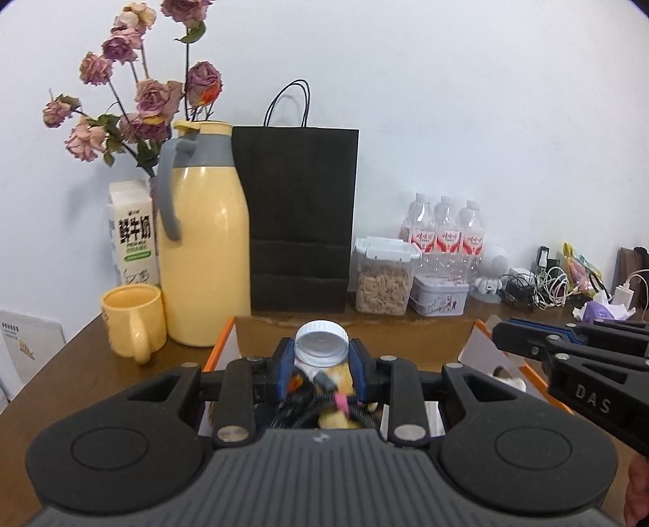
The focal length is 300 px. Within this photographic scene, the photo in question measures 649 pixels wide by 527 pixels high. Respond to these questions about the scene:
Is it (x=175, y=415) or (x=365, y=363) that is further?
(x=365, y=363)

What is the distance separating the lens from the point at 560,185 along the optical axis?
2.061 ft

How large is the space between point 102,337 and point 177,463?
468 millimetres

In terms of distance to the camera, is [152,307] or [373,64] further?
[373,64]

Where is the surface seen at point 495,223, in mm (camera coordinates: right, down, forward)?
(425, -116, 652)

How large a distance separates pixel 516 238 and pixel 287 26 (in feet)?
2.450

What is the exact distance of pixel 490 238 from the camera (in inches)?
26.06

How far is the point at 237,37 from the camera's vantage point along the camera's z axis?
0.488 meters

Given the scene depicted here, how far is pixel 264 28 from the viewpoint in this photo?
0.487m

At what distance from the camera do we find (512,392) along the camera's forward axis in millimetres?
72

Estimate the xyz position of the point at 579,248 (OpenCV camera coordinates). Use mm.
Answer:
(795, -69, 688)

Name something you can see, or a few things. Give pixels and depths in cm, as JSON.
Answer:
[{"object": "orange-edged box", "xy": [219, 348], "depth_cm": 28.1}]

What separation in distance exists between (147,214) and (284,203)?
238 millimetres

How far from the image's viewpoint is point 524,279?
24.51 inches

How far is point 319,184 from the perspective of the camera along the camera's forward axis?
0.495 meters

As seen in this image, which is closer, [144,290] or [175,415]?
[175,415]

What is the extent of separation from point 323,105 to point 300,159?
6.65 inches

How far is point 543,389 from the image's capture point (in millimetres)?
226
